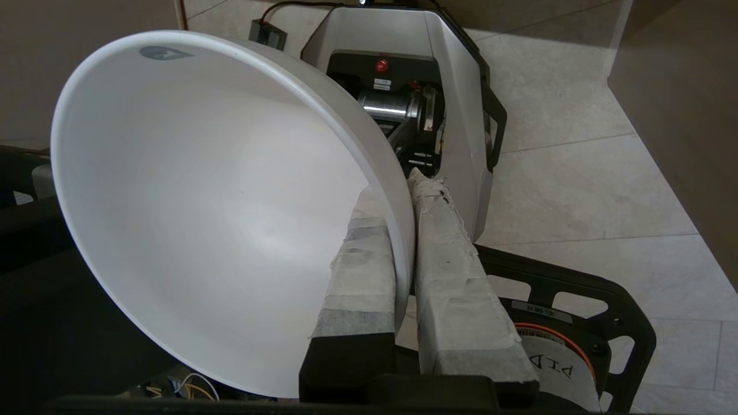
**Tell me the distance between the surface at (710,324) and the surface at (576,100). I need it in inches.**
About 35.9 inches

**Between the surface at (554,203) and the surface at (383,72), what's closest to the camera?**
The surface at (383,72)

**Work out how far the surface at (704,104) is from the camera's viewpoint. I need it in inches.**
About 17.3 inches

